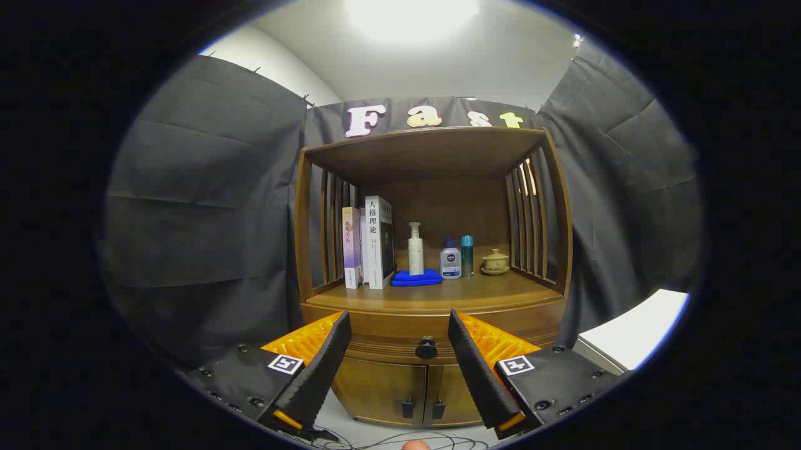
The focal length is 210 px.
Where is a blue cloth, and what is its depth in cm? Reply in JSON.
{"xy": [429, 279], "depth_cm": 52.6}
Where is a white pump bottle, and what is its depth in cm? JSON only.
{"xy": [415, 242], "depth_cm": 58.5}
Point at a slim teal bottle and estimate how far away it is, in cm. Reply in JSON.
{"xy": [465, 238], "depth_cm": 57.3}
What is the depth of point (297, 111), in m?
1.07
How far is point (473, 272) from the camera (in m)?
0.58
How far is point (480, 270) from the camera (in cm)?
65.1
